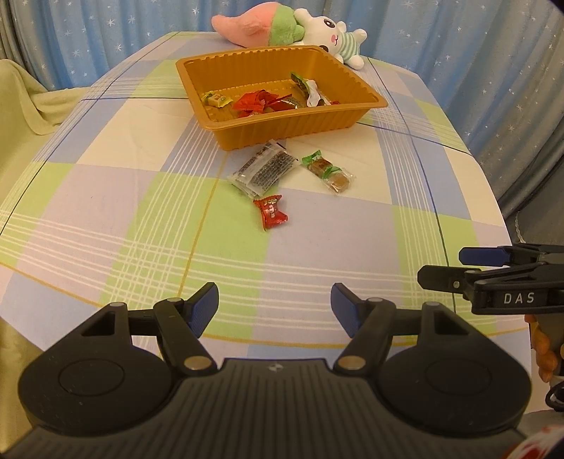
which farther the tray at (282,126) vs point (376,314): The tray at (282,126)
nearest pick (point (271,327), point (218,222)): Point (271,327)
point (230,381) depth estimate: 53 mm
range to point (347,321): 110 mm
